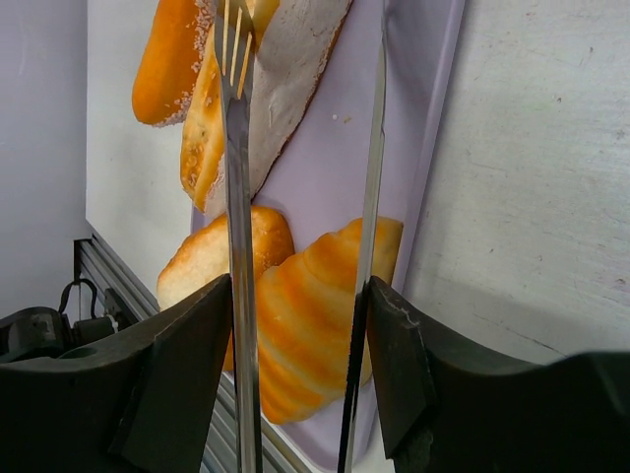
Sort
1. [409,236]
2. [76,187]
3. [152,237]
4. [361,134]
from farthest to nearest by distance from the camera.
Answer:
[76,187] → [152,237] → [361,134] → [409,236]

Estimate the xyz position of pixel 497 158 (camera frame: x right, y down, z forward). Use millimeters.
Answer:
(75, -35, 158)

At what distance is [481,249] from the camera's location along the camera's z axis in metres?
0.166

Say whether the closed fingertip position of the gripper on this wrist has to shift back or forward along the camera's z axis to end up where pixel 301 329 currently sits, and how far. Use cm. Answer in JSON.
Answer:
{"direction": "forward", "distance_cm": 3.6}

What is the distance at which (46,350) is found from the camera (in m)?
0.450

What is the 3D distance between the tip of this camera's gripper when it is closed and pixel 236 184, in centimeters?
4.6

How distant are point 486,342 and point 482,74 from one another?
11.4 cm

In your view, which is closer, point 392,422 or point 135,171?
point 392,422

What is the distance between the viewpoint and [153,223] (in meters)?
0.454

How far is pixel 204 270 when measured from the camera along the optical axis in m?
0.242

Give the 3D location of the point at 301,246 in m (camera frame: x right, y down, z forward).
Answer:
(-0.009, 0.003, 0.250)

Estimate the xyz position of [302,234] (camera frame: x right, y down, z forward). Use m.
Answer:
(-0.008, -0.005, 0.249)

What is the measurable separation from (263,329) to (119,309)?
1.482 feet

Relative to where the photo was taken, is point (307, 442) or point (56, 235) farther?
point (56, 235)

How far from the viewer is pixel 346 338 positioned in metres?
0.183

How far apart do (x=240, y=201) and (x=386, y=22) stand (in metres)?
0.121

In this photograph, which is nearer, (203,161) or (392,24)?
(392,24)

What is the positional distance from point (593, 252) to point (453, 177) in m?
0.062

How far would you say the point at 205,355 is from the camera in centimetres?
11.2

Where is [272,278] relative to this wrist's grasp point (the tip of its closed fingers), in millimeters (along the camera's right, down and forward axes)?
(-17, 3, 58)

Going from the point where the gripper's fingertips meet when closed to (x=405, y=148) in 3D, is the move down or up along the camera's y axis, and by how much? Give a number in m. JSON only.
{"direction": "up", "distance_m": 0.062}

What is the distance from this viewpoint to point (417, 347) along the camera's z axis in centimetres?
8.1

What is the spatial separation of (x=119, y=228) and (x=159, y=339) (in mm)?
532

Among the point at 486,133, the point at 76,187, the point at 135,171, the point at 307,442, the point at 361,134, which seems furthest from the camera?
the point at 76,187

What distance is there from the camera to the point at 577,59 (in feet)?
0.445

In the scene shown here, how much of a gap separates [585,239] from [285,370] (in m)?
0.144

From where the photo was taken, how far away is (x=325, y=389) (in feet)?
0.632
